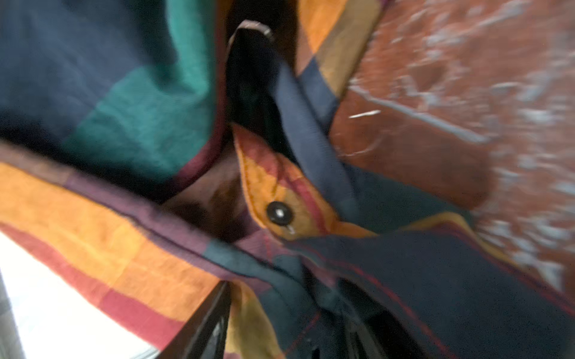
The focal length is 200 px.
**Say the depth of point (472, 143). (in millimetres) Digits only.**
74

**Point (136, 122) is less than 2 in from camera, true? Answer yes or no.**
No

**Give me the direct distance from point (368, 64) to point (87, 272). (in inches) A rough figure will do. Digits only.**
6

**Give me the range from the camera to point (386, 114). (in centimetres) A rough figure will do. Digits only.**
10

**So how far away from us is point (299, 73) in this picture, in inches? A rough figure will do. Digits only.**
4

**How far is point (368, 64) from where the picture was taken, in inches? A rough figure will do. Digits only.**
4

